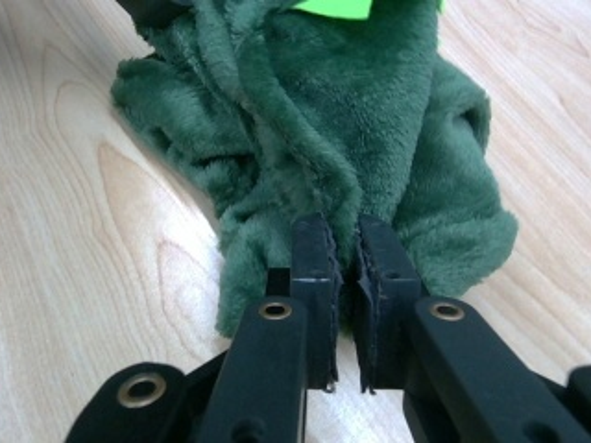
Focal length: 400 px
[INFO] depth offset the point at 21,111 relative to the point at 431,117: 5.9 cm.
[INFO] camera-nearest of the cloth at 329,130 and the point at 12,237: The cloth at 329,130.
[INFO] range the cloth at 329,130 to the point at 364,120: 1.1 cm.
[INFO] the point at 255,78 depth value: 12.1 cm.
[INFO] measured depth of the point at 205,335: 14.3 cm.
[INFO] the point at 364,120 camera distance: 11.2 cm.
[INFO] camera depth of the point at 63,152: 17.4 cm.
